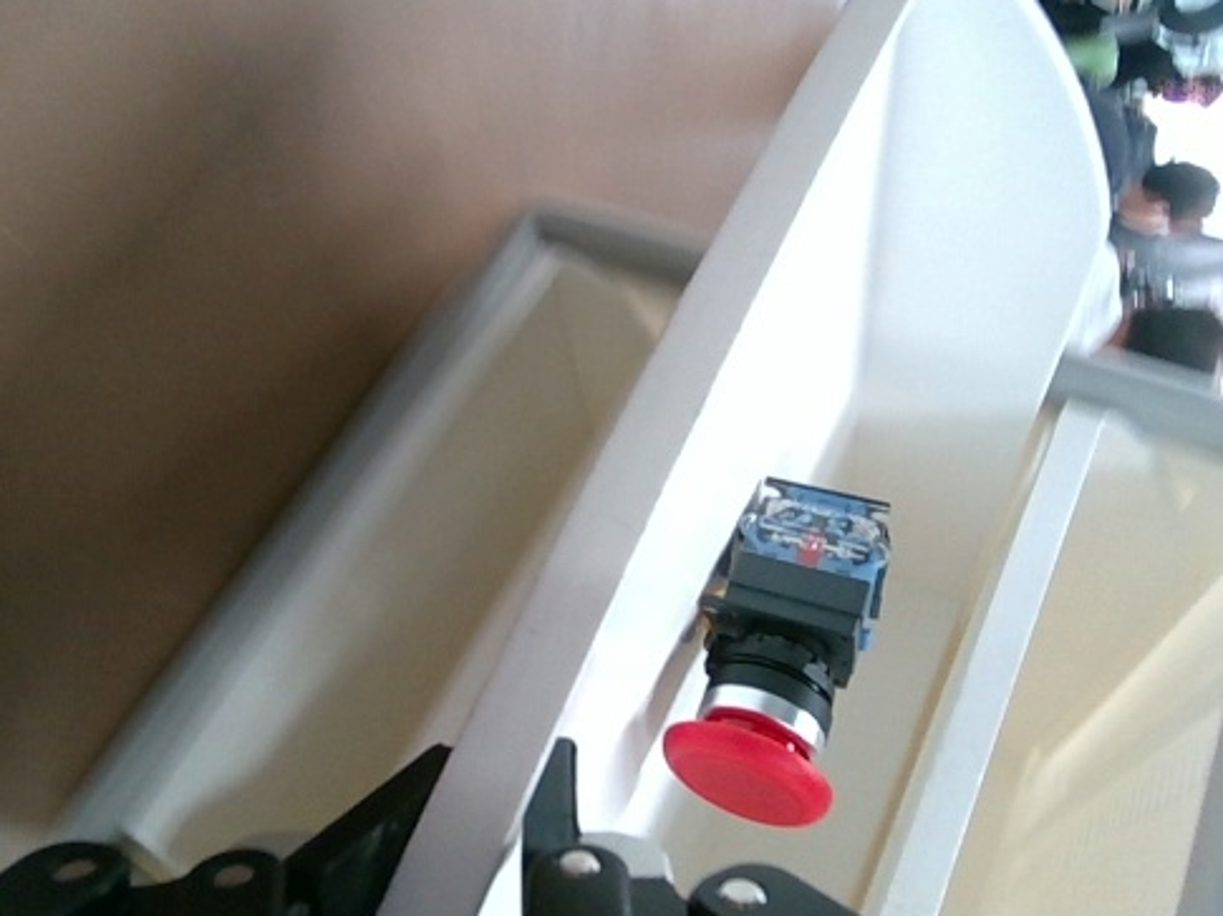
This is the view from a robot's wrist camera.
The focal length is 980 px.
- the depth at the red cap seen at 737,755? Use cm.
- 19.8 centimeters or so.
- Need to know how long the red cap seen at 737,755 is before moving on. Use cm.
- Roughly 3.7 centimeters.
